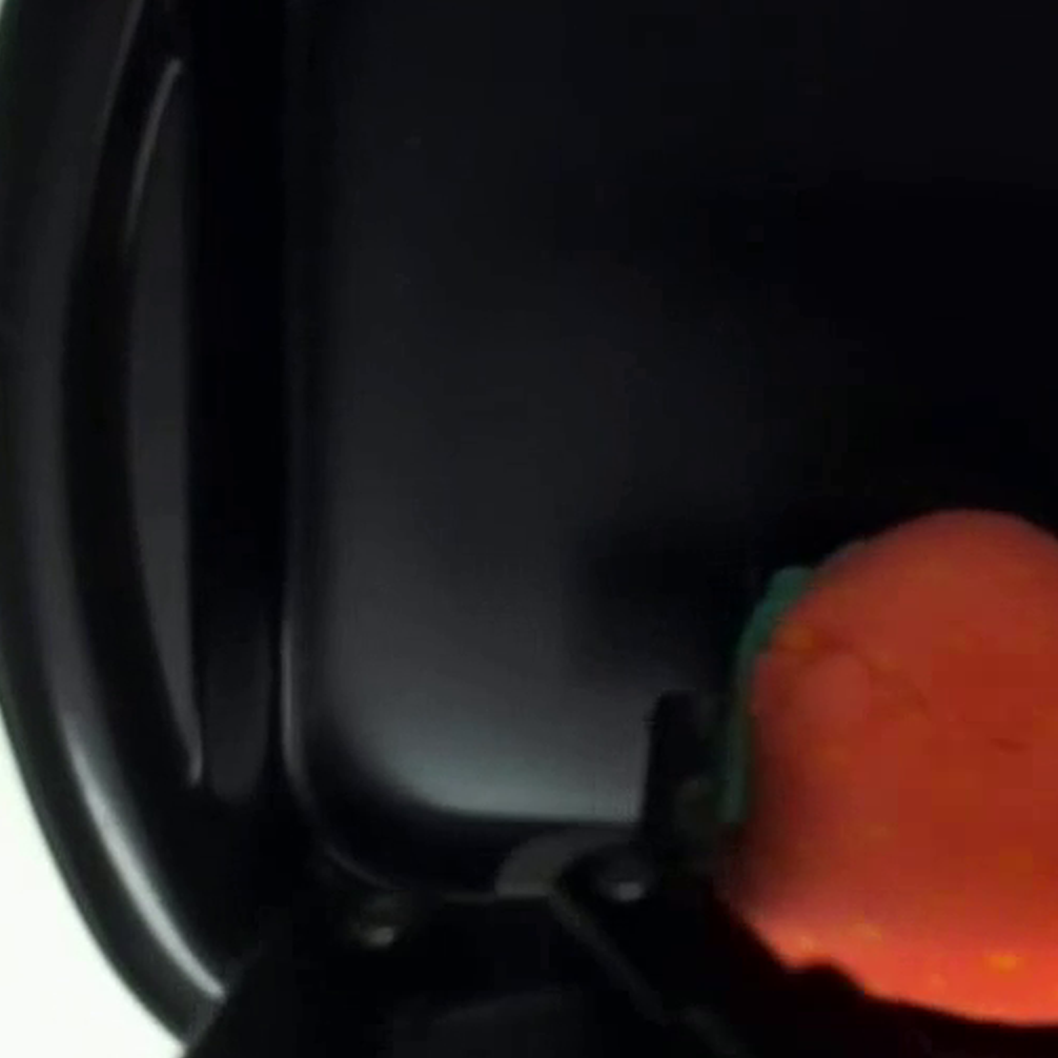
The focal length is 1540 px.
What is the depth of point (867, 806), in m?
0.155
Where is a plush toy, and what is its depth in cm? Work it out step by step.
Pixel: (977, 798)
Opposite edges: (985, 514), (985, 1019)
Size in the image = 1019 − 514 = 505 px
Physical size ≈ 5.4 cm
Distance = focal length × physical size ÷ size in the image = 1540 × 5.4 ÷ 505 = 16.5 cm
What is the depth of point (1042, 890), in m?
0.153
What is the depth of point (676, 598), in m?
0.188
